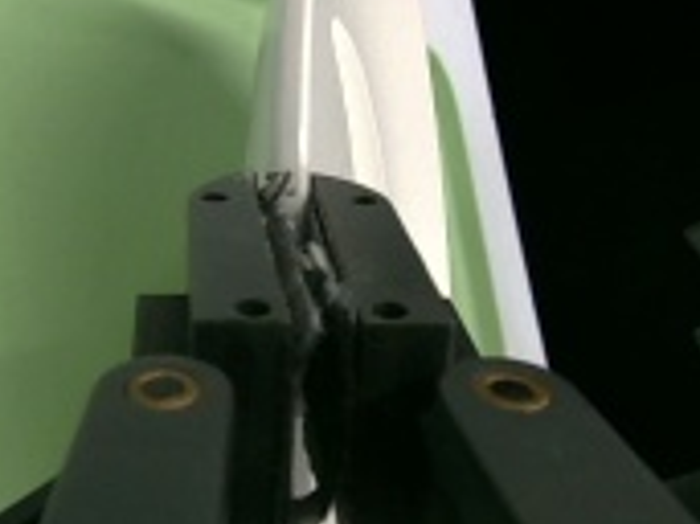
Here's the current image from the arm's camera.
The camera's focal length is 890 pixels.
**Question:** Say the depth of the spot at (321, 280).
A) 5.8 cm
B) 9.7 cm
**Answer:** B

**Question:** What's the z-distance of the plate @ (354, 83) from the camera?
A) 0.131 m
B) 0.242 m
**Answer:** B

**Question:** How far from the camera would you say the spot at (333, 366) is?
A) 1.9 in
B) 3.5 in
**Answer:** B

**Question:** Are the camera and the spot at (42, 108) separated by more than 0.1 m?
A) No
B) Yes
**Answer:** B

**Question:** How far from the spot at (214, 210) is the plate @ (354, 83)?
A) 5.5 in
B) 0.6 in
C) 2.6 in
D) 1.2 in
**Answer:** A

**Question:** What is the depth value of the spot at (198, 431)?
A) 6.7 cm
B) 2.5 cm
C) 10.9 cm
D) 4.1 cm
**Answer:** A

